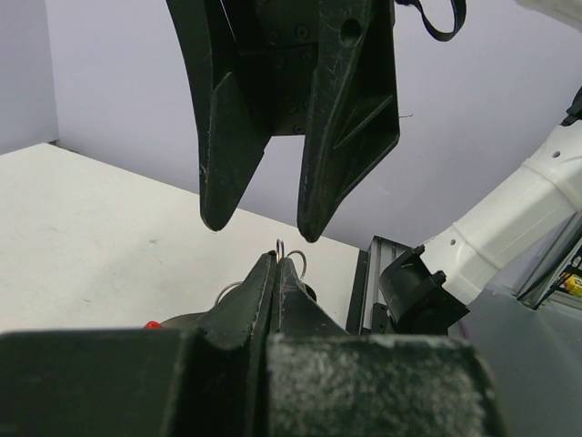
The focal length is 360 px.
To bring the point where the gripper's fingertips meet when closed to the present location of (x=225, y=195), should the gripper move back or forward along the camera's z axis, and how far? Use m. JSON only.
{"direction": "forward", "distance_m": 0.021}

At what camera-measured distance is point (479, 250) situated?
34.8 cm

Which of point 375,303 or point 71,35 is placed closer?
point 375,303

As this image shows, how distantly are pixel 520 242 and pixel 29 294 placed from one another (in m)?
0.541

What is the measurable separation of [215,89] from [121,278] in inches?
15.49

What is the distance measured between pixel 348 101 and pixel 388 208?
553 mm

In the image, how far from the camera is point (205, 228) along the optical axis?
61.5cm

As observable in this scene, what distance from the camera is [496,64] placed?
534 millimetres

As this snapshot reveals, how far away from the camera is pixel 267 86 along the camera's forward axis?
0.611ft

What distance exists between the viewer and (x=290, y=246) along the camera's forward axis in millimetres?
631

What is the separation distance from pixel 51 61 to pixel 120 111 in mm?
170

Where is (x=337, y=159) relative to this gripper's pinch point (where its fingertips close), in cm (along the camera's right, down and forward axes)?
(2.5, -4.3, 0.1)

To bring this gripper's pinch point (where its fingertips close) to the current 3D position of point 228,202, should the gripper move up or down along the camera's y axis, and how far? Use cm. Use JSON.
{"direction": "up", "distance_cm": 2.7}

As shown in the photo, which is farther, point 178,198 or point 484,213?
point 178,198

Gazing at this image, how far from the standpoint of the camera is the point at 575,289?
2.431 feet

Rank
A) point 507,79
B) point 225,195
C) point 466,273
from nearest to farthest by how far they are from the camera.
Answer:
point 225,195
point 466,273
point 507,79

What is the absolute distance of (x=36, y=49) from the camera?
685mm

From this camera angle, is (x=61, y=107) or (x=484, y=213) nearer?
(x=484, y=213)

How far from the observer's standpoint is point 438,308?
0.364m

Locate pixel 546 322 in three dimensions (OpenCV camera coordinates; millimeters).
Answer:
(446, 173, 613)

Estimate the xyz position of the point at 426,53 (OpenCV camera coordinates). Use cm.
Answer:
(21.5, -26.3, 55.2)

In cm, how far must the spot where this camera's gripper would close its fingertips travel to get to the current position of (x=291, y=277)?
3.5

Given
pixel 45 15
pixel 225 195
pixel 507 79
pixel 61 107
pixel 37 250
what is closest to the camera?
pixel 225 195

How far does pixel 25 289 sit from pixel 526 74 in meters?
0.744

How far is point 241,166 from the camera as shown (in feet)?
0.592

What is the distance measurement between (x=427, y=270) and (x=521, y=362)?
28.0cm

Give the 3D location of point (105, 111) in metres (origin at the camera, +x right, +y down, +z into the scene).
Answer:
(-0.387, -0.233, 0.745)
